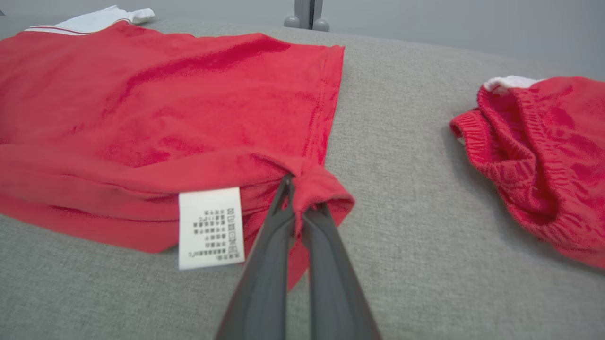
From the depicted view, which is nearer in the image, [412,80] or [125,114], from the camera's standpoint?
[125,114]

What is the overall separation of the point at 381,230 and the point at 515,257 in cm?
8.7

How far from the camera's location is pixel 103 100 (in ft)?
0.63

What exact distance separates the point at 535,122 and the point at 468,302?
131 millimetres

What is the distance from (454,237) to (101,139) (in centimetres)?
25.7

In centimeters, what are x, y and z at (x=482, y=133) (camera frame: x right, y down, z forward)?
(13.0, -2.5, 16.2)

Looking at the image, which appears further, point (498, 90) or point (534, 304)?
point (498, 90)

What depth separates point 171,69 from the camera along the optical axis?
0.677ft

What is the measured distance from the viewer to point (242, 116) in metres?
0.18

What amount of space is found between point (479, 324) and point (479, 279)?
0.95 inches

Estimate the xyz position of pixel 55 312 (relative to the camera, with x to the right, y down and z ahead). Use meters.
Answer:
(-0.137, 0.081, 0.120)

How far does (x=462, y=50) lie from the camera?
0.950ft

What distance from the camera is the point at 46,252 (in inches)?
5.28

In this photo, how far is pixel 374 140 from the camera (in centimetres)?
18.4

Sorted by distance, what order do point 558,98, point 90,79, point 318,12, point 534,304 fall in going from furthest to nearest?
point 318,12 > point 90,79 > point 558,98 > point 534,304

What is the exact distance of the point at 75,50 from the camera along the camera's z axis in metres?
0.24

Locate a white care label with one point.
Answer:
(211, 228)

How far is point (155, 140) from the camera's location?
162mm

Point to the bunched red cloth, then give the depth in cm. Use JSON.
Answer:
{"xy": [544, 155], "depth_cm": 14.0}
